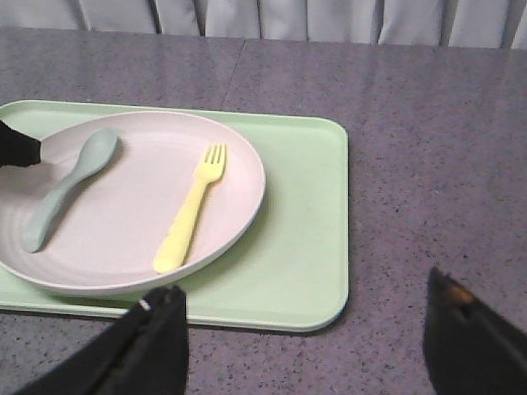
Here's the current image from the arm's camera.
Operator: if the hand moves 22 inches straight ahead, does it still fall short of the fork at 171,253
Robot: no
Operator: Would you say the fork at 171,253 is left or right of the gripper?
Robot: left
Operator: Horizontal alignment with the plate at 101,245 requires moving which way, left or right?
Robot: left
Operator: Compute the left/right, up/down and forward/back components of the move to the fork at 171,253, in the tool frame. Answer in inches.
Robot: 3.9 inches to the left, 4.4 inches down and 9.4 inches forward
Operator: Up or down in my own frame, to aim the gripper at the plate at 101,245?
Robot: down
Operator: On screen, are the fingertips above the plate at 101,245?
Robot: no
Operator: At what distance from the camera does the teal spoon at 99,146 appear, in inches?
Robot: around 18.6 inches
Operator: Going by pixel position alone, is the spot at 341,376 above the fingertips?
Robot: no
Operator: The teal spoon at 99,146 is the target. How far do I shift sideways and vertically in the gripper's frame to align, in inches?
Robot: 7.4 inches to the left and 2.5 inches down
